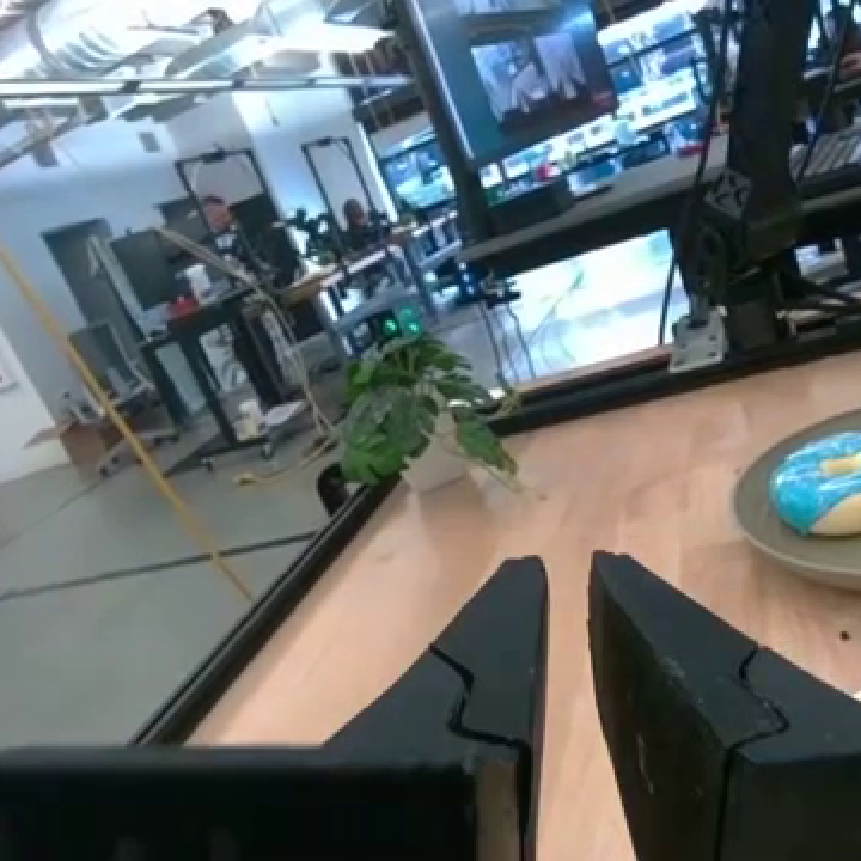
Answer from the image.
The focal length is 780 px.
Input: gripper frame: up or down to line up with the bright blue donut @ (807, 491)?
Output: Down
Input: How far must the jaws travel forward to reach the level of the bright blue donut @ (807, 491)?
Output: 0.286 metres
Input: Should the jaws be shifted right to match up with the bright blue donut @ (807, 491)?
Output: Yes
